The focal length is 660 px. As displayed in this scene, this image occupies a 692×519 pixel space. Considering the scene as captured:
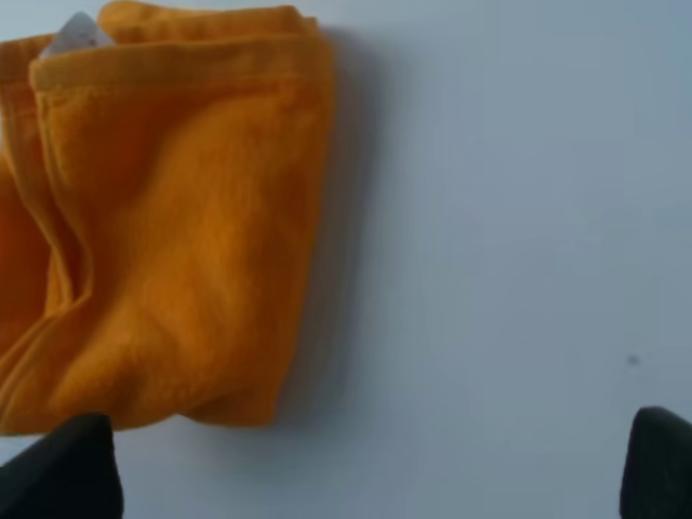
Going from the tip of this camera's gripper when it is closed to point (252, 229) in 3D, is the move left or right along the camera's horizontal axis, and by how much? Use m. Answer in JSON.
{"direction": "left", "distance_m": 0.045}

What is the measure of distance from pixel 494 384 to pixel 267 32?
0.631 feet

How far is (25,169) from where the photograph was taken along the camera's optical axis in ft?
0.964

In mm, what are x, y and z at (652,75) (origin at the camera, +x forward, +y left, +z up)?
(292, -133, 81)

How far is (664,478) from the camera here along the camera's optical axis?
4.00 inches

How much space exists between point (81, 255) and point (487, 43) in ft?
0.706

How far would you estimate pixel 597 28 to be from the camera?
0.987 feet

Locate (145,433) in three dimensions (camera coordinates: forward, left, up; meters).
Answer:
(0.365, 0.112, -0.095)

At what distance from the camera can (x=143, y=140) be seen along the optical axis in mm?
305

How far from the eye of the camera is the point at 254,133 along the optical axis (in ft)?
0.975

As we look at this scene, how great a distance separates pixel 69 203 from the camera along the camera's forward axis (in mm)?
298

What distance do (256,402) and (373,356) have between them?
6.0 cm

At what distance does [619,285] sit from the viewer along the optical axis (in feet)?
0.939

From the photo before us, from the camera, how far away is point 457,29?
0.322m

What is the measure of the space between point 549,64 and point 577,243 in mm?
85

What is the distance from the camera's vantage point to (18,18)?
40.5 centimetres

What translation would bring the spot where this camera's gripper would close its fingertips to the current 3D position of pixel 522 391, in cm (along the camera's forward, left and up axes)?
(17.6, -7.6, -2.9)

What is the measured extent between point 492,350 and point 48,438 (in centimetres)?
22.7

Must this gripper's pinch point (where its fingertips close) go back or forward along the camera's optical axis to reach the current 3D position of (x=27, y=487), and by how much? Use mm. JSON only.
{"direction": "back", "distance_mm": 28}

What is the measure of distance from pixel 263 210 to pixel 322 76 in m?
0.070

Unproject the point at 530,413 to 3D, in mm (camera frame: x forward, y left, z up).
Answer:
(294, -81, -68)

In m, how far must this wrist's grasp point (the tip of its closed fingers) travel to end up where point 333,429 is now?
0.216
